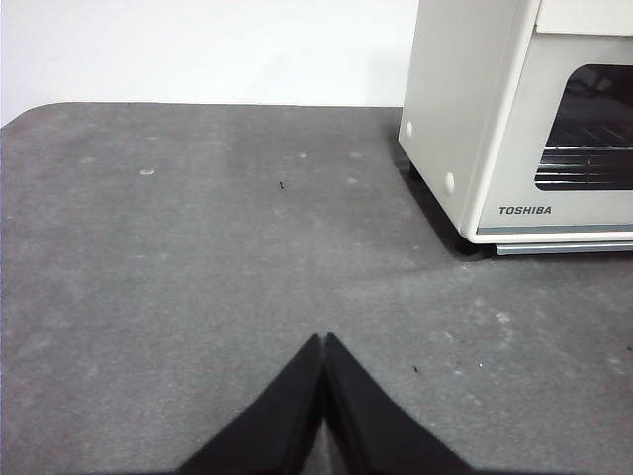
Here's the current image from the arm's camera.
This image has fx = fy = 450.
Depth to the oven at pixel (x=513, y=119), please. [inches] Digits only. 11.5
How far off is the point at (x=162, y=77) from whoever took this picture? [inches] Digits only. 26.4
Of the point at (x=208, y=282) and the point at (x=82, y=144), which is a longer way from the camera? point at (x=82, y=144)
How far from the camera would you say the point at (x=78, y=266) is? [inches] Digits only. 13.4
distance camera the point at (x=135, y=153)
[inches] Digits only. 20.5
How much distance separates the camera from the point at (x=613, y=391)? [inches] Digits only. 10.5
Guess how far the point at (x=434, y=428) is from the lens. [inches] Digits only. 9.5
